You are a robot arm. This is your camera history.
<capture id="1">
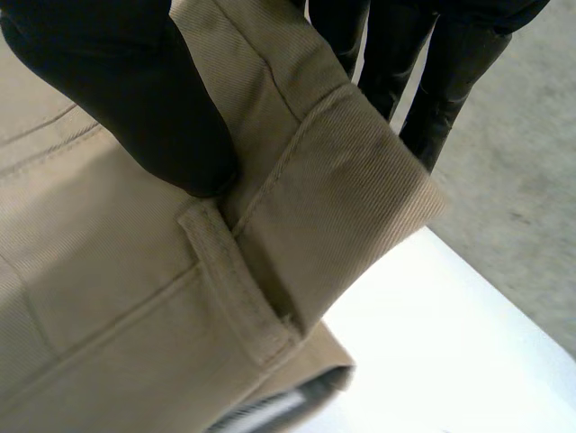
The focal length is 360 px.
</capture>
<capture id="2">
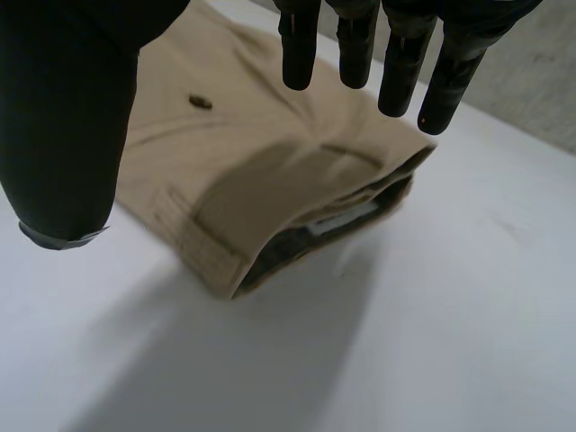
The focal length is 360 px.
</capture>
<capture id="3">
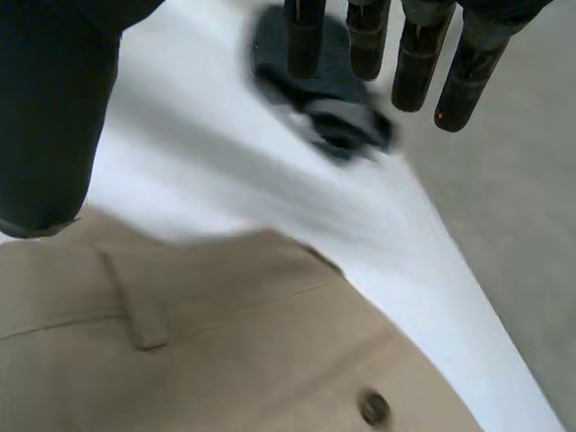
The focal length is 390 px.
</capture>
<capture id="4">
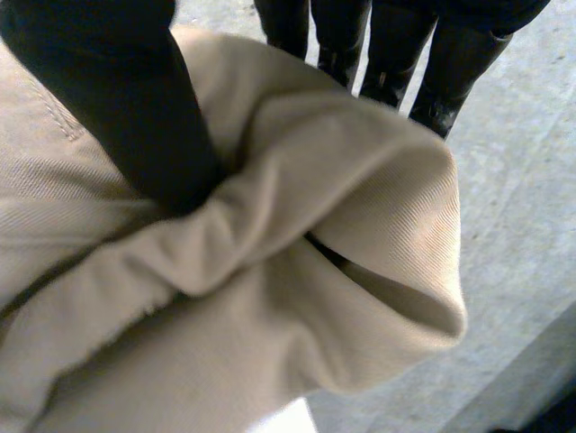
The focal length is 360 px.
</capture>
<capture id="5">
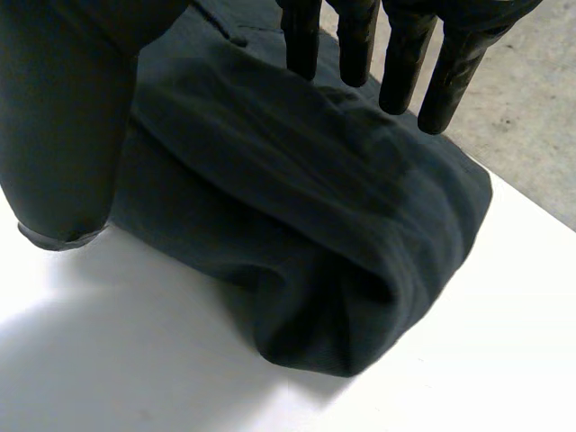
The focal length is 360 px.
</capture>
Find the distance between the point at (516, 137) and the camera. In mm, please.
586 mm

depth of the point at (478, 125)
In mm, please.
612 mm

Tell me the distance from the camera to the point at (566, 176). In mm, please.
563 mm

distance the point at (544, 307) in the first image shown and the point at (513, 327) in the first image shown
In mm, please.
106 mm

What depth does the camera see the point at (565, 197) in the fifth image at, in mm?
570 mm

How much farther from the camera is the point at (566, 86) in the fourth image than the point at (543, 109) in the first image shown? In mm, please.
104 mm

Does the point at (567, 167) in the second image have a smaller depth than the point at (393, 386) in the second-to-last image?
Yes

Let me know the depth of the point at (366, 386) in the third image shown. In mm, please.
296 mm

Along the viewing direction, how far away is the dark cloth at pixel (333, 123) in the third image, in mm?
533 mm

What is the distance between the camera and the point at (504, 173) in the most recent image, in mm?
609 mm

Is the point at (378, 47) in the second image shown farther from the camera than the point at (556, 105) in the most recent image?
Yes

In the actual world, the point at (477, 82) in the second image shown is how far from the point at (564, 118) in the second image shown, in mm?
148 mm

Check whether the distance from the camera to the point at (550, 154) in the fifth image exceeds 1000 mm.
No

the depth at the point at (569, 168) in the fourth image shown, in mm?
681 mm

